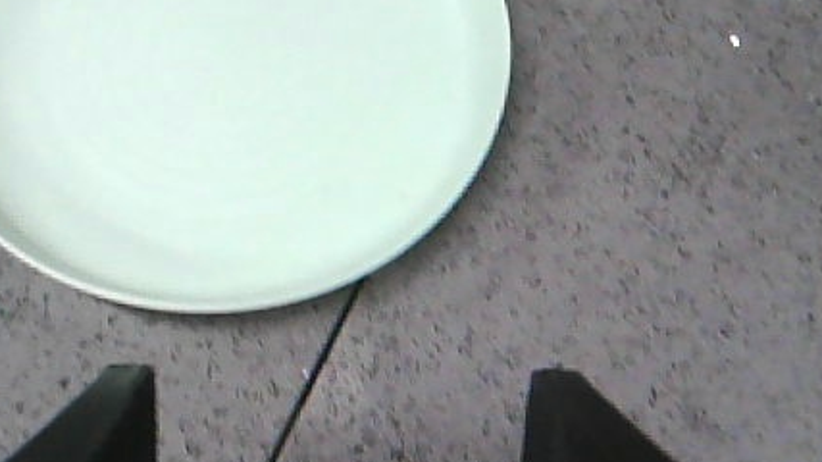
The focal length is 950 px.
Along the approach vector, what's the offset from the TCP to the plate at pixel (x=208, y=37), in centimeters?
around 20.6 centimeters
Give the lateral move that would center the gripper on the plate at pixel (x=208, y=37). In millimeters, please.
left 42 millimeters
